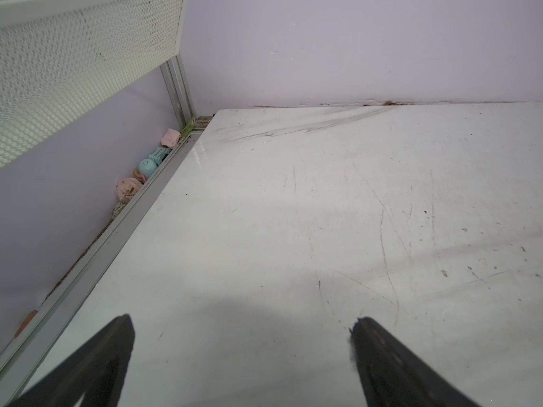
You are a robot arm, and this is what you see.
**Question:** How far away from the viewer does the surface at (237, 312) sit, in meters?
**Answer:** Estimated at 0.184 meters.

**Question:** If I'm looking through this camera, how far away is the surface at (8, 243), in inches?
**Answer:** That's 7.9 inches.

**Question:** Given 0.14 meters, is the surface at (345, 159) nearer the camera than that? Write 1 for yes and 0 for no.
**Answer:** 0

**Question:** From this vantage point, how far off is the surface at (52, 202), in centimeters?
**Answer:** About 23.8 centimeters.

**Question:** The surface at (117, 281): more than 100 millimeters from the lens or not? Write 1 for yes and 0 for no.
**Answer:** 1

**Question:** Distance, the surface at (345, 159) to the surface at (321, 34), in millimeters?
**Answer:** I'd say 188 millimeters.

